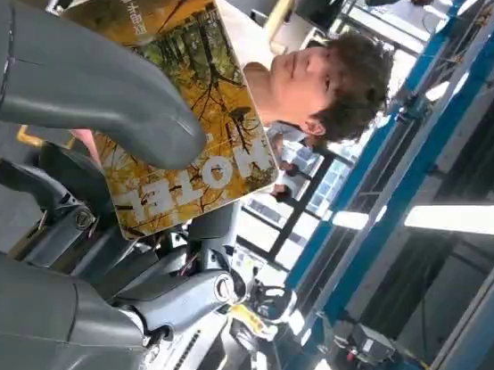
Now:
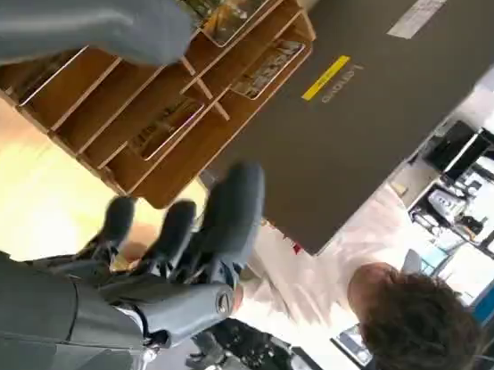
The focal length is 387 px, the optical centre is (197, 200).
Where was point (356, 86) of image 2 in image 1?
out of view
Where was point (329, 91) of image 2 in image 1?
out of view
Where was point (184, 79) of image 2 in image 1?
out of view
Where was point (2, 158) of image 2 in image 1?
out of view
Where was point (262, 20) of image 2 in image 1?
out of view
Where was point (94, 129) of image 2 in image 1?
out of view
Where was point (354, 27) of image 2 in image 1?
out of view
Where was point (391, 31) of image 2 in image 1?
out of view
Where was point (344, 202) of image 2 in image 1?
out of view
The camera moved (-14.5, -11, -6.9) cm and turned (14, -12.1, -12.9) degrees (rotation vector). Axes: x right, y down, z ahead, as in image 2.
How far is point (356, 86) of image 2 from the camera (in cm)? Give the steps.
Match in image 1: out of view, so can't triangulate
Estimated depth ≈ 43.5 cm
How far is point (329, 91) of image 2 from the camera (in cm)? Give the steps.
Match in image 1: out of view, so can't triangulate
Estimated depth ≈ 44.9 cm
